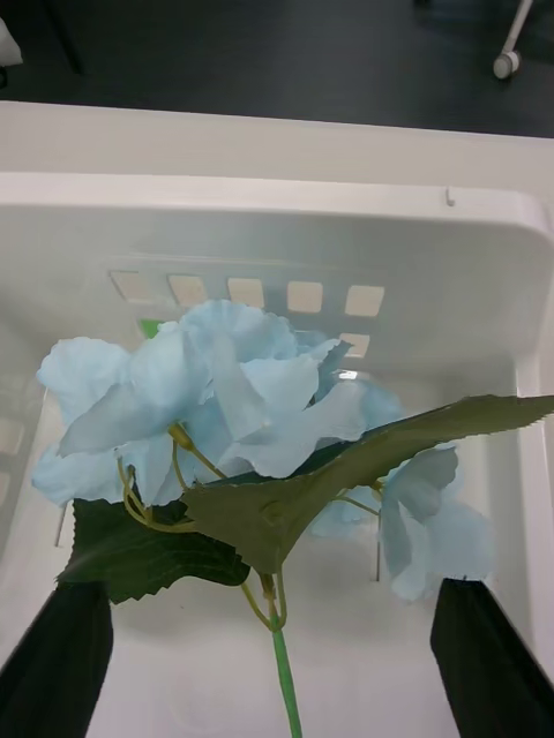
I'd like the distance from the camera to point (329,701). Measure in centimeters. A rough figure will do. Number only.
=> 20
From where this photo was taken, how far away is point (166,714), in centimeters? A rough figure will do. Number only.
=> 20
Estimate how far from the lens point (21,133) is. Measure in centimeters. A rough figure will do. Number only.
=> 33
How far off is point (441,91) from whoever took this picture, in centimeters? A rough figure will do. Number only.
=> 131
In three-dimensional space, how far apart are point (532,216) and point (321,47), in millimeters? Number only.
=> 1552
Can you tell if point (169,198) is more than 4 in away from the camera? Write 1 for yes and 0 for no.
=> 1
